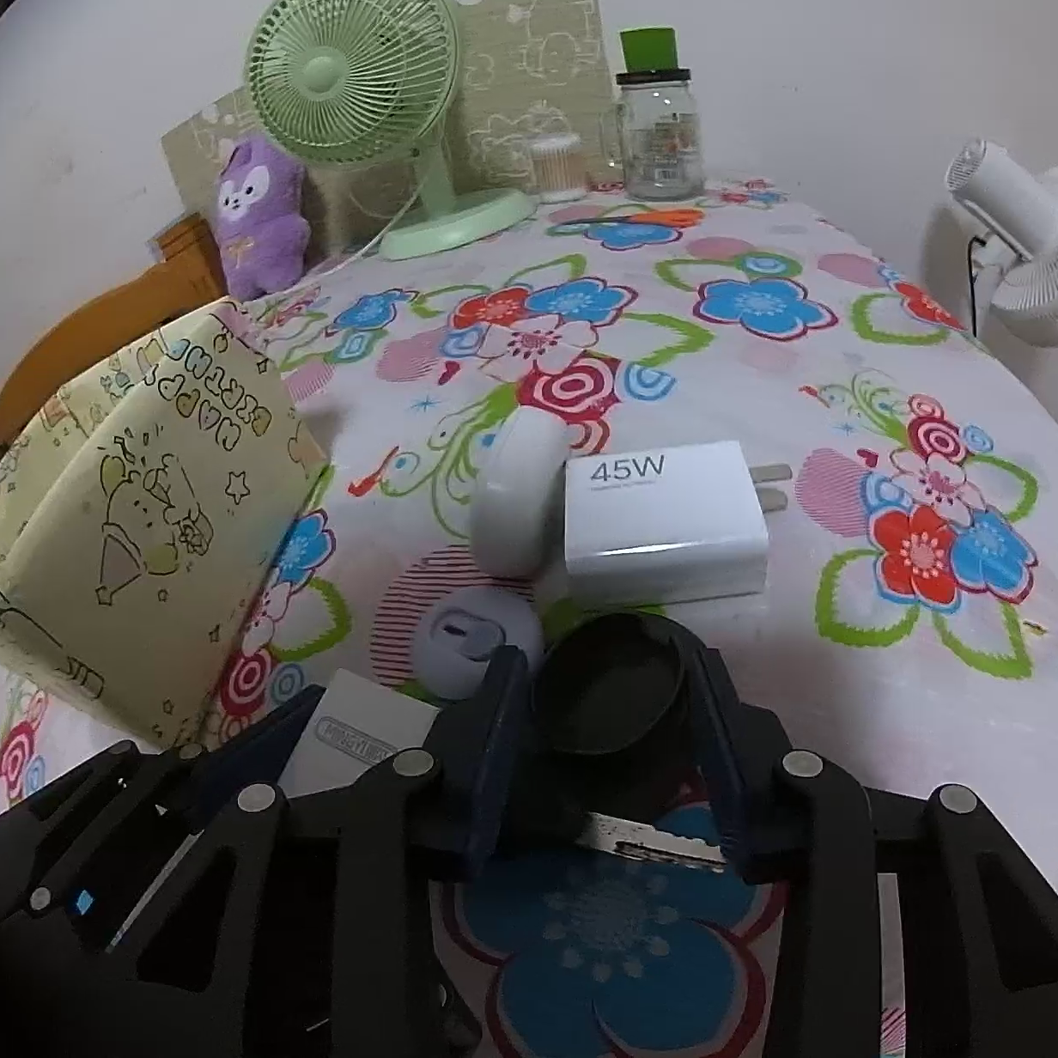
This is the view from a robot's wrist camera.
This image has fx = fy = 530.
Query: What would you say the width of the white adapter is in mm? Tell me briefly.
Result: Width-wise, the white adapter comes in at 55 mm.
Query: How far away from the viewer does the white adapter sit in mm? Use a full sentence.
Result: The camera sees the white adapter at a depth of 144 mm.
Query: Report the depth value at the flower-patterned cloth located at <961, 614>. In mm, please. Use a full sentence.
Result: The flower-patterned cloth located at <961, 614> lies at roughly 136 mm from the camera.
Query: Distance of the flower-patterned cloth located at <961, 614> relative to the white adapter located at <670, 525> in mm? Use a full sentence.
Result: As the crow flies, the white adapter located at <670, 525> to the flower-patterned cloth located at <961, 614> is 97 mm.
